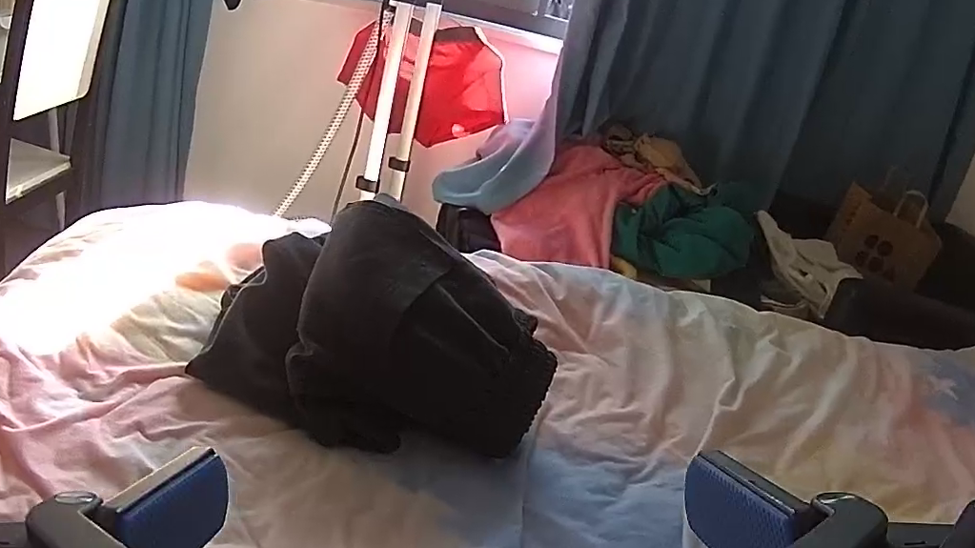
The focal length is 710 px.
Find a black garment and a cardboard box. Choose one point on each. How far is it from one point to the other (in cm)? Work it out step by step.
Black garment: at (400, 337), depth ≈ 62.6 cm
Cardboard box: at (887, 238), depth ≈ 176.3 cm
Gap across the image ≈ 128.4 cm
Depth gap = 176.3 - 62.6 = 113.7 cm
Total distance = √(gap across the image² + depth gap²) = √(128.4² + 113.7²) = 171.5 cm
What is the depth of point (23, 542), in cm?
8.2
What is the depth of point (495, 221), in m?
1.659
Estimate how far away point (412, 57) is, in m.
1.632
